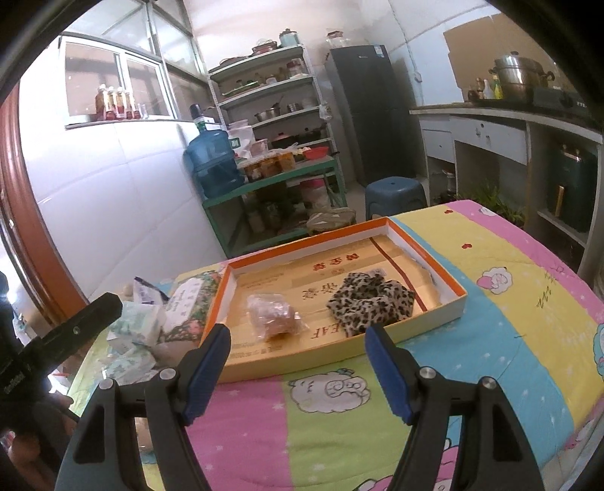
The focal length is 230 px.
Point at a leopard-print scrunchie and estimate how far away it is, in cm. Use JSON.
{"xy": [372, 302], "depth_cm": 22.0}
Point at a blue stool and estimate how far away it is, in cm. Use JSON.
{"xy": [395, 192], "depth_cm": 97.3}
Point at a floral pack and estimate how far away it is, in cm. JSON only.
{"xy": [193, 302], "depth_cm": 28.6}
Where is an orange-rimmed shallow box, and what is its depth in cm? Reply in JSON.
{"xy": [449, 281], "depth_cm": 22.2}
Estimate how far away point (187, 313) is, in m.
0.268
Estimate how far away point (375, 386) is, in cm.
18.1
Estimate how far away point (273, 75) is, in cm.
187.3
